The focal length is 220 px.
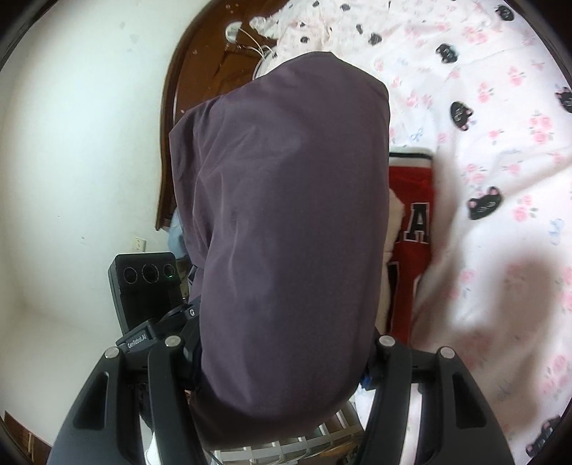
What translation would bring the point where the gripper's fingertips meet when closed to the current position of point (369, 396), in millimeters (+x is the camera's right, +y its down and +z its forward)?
(83, 109, 27)

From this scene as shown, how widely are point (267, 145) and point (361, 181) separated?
4.0cm

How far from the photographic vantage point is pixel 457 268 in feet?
0.404

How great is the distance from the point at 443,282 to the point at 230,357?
6.11 inches

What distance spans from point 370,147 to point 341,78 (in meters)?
0.038

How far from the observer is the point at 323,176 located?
7.7 cm

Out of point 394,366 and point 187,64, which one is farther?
point 187,64

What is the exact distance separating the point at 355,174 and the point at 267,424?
0.342 ft

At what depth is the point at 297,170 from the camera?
0.076 metres

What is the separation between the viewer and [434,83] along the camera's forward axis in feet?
0.480

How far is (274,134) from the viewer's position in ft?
0.268

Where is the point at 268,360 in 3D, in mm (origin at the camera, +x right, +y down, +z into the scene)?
(-4, 42, 69)

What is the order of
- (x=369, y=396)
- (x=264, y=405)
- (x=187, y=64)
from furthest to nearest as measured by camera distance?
1. (x=187, y=64)
2. (x=369, y=396)
3. (x=264, y=405)

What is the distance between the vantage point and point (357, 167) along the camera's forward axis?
80 mm

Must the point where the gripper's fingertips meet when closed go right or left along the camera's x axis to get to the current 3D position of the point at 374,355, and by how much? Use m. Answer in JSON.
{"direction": "right", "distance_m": 0.040}

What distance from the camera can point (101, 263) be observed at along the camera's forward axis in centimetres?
112.3

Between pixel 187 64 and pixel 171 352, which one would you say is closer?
pixel 171 352

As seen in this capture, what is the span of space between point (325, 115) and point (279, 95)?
0.023 metres

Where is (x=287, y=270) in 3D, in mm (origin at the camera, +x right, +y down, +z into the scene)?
(3, 10, 73)

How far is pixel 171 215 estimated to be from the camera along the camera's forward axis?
1.096 m

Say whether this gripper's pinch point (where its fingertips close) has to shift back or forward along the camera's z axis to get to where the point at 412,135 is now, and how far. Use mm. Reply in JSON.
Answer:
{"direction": "forward", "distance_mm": 50}

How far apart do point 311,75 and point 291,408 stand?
0.462ft

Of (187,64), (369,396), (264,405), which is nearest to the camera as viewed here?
(264,405)

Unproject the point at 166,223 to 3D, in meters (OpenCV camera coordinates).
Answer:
(-0.634, -0.098, 1.110)

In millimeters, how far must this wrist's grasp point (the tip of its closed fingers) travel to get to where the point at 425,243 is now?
118

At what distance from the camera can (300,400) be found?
66 mm

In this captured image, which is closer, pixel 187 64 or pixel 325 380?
pixel 325 380
